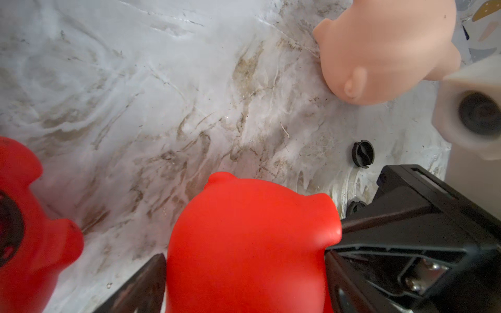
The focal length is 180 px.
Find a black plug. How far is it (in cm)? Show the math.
Pixel: (363, 153)
Edge pixels: (362, 140), (362, 168)
Size in the image = 168 − 140 = 28 px
Actual size ≈ 3.5 cm
Distance = focal length × actual size ÷ size in the image = 180 × 3.5 ÷ 28 = 22.5 cm
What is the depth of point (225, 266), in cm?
7.9
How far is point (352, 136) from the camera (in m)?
0.237
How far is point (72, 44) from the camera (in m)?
0.134
